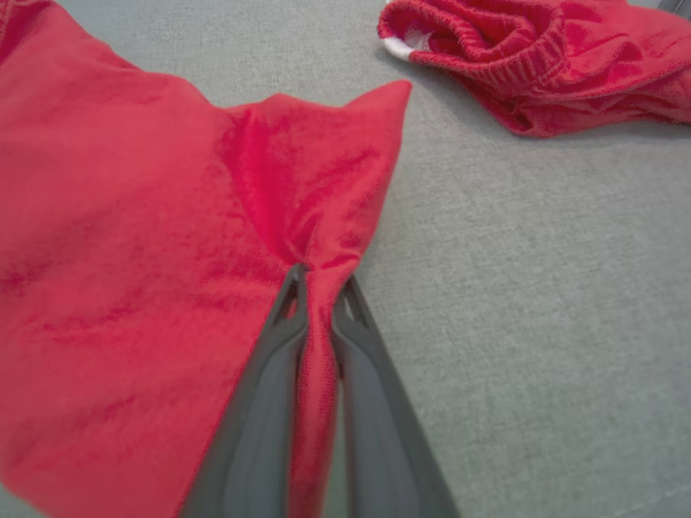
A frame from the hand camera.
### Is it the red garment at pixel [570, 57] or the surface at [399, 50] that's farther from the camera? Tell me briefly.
Farther: the surface at [399, 50]

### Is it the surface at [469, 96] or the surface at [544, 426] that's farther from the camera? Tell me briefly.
Farther: the surface at [469, 96]

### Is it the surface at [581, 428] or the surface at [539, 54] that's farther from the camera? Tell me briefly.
Farther: the surface at [539, 54]

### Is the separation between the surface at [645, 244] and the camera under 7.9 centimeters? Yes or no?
no

